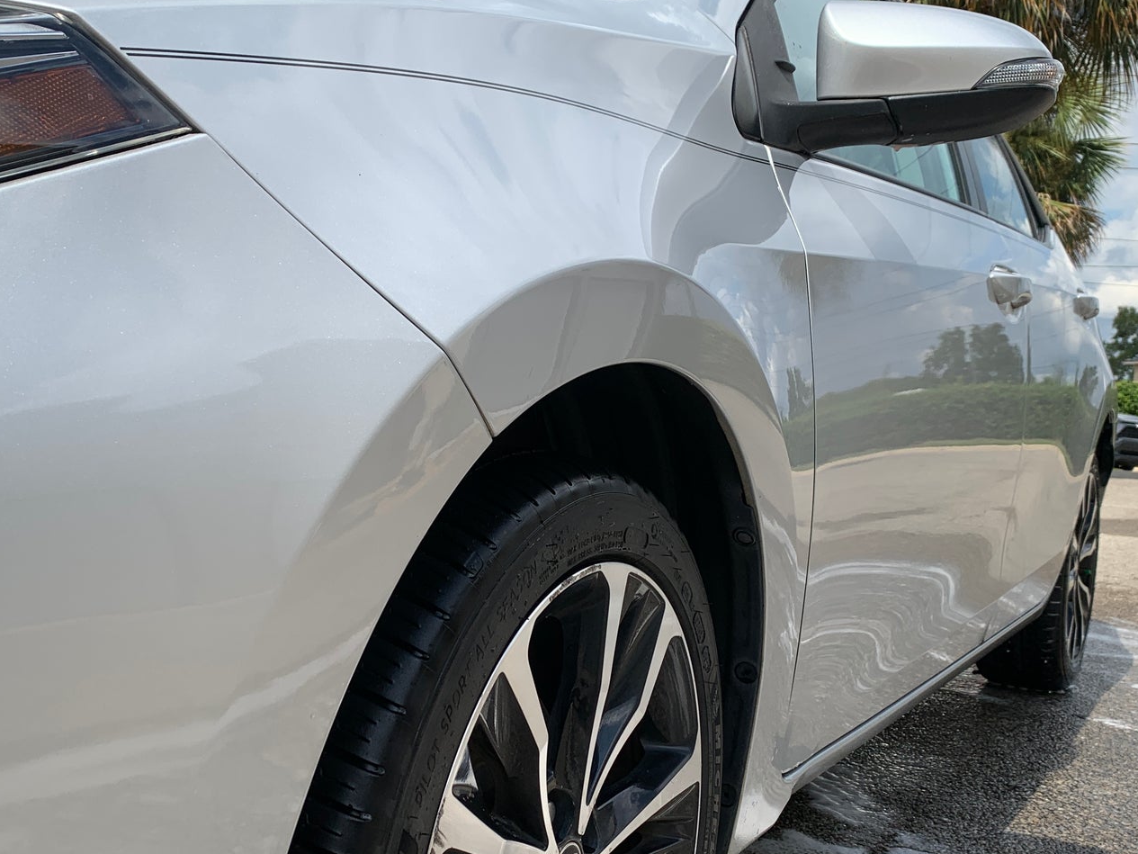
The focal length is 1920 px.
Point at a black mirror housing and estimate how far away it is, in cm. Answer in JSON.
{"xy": [902, 117], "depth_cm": 144.7}
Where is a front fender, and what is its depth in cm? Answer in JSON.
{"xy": [559, 264], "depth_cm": 109.9}
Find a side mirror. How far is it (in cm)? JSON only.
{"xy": [912, 78], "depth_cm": 141.9}
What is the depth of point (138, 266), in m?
0.922
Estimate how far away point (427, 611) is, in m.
1.056
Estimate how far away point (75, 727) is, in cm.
89.5
